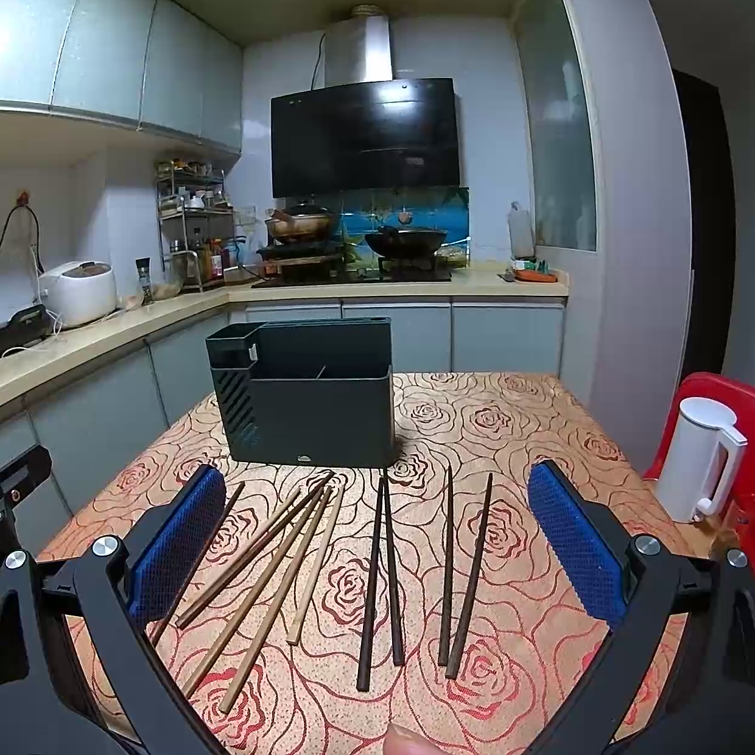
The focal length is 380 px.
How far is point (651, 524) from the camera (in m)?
0.276
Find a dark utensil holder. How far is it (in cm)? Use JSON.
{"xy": [303, 391], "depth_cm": 40.4}
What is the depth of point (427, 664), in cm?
19.2
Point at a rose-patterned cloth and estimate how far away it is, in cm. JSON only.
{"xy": [533, 639], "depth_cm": 19.8}
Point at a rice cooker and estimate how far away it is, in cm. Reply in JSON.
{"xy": [80, 289], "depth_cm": 89.4}
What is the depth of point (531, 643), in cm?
19.4
